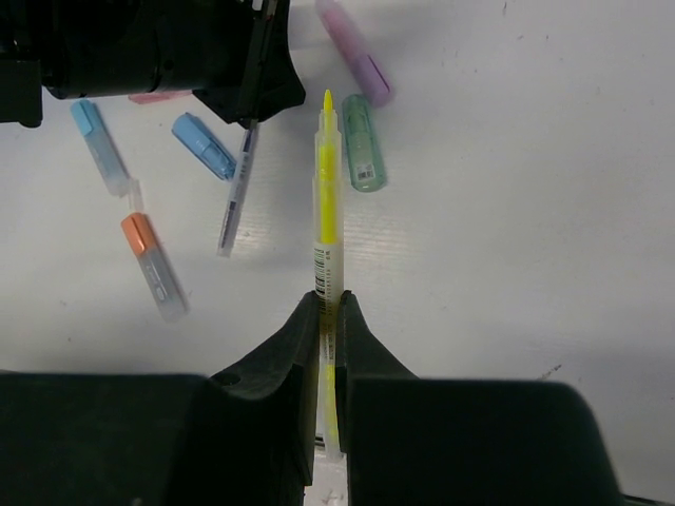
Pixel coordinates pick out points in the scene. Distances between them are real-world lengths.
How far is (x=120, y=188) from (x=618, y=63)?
0.466 metres

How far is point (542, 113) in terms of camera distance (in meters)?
0.323

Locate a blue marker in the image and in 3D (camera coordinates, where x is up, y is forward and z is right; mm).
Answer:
[203,146], at (100, 395, -138)

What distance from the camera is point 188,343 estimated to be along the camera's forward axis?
15.86 inches

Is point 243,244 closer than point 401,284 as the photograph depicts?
No

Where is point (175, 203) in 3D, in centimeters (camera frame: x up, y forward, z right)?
(4.6, 41.6, -17.2)

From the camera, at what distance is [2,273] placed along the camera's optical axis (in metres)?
0.478

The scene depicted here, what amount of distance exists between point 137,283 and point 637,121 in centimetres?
46.6

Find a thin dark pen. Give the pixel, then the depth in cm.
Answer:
[237, 190], 39.0 cm

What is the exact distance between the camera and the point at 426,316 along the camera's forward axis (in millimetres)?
340

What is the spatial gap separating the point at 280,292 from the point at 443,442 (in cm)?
35.5

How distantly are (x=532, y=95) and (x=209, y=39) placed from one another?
243 mm

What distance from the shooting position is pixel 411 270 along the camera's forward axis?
345mm

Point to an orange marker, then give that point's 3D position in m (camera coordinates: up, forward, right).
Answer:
(153, 265), at (-0.015, 0.407, -0.191)

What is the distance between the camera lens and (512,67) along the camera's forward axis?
1.086ft

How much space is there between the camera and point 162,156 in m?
0.423

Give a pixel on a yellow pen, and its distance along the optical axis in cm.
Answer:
(328, 201), 13.2 cm

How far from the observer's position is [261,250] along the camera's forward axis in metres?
0.386

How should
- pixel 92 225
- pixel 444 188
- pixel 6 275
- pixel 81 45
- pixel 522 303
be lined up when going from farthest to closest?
pixel 6 275 → pixel 92 225 → pixel 444 188 → pixel 522 303 → pixel 81 45

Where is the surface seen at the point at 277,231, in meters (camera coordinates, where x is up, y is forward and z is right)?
(0.017, 0.382, -0.063)
